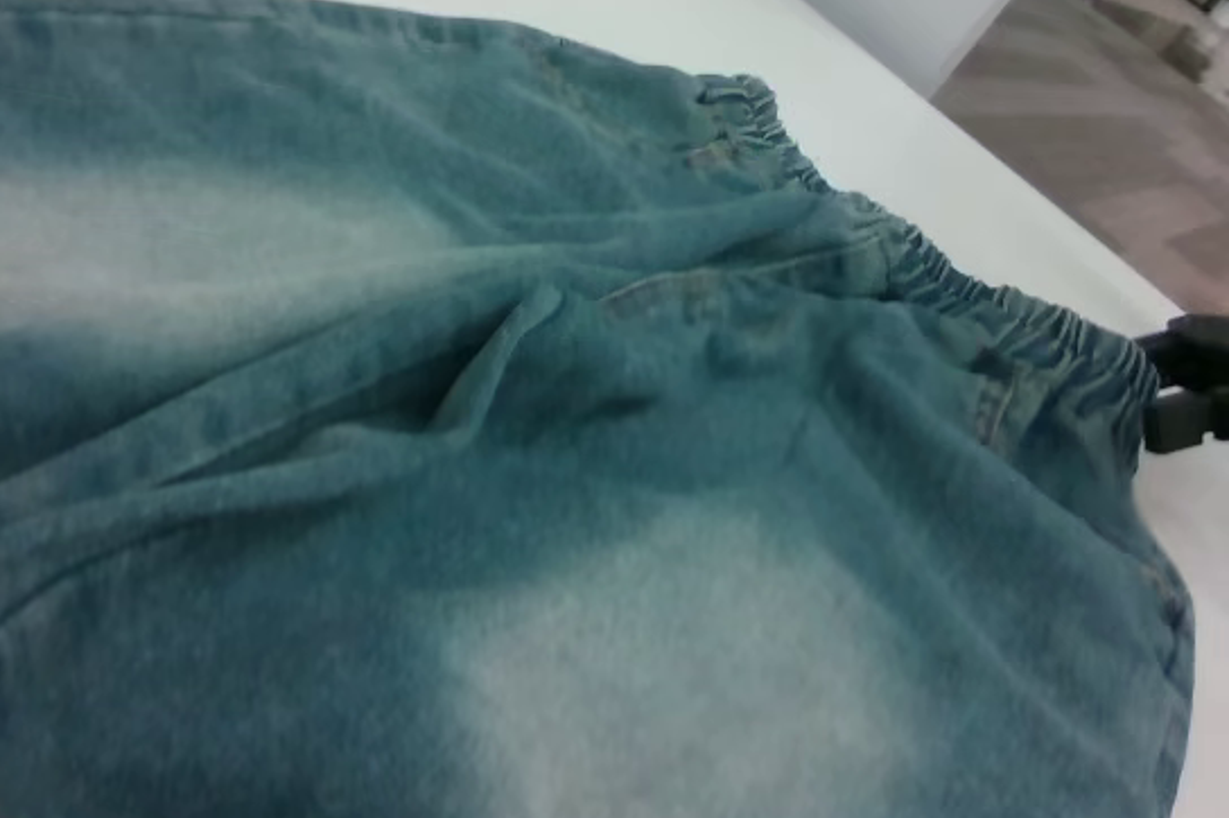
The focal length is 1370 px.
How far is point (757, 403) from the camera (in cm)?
42.3
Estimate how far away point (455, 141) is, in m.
0.450
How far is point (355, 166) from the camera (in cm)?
40.5
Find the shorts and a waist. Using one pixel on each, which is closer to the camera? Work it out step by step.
Shorts: at (459, 475), depth ~ 31.3 cm
Waist: at (911, 258), depth ~ 54.2 cm
Compare the depths: 31.3 < 54.2
Closer: shorts
